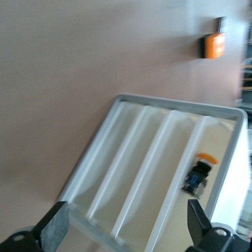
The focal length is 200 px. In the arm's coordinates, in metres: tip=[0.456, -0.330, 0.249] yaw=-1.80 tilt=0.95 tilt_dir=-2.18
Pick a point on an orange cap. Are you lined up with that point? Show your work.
Orange cap: at (207, 157)
Spot straight below the gripper: (1, 132)
Gap right in the picture ≈ 0.230 m
Gap up in the picture ≈ -0.073 m
Picture right, in the arm's axes = (cos(yaw), sin(yaw)) = (cos(-1.80), sin(-1.80)) = (-0.227, -0.974)
Picture up, in the arm's axes = (-sin(yaw), cos(yaw)) = (0.974, -0.227)
Move = gap right × picture right + gap up × picture up = 0.230 × (-0.227, -0.974) + (-0.073) × (0.974, -0.227) = (-0.123, -0.207) m
New position = tip + move = (0.456, -0.330) + (-0.123, -0.207) = (0.333, -0.537) m
Distance to move = √((-0.123)² + (-0.207)²) = 0.241 m
Lined up (within 0.02 m)? 0.241 ≥ 0.02, so no
